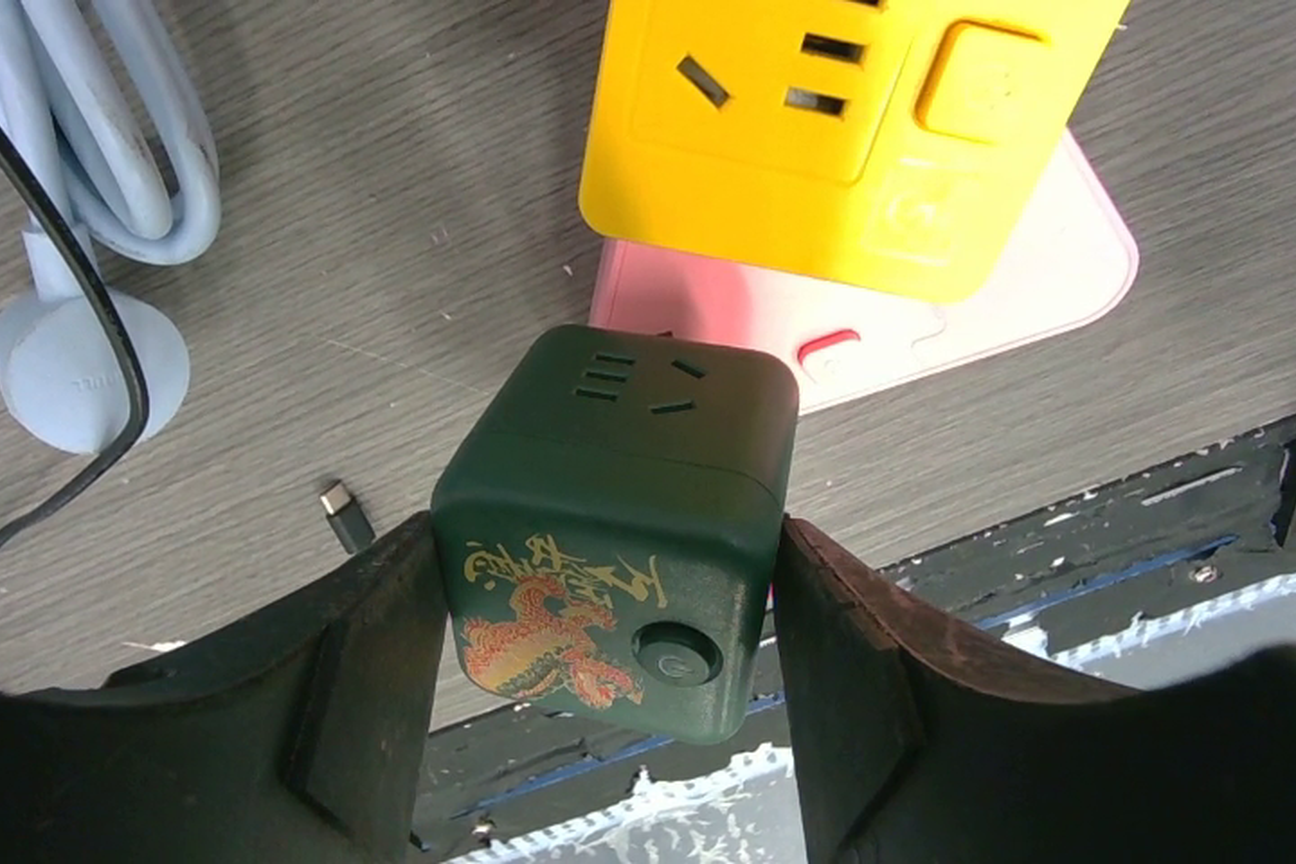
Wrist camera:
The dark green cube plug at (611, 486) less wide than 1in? no
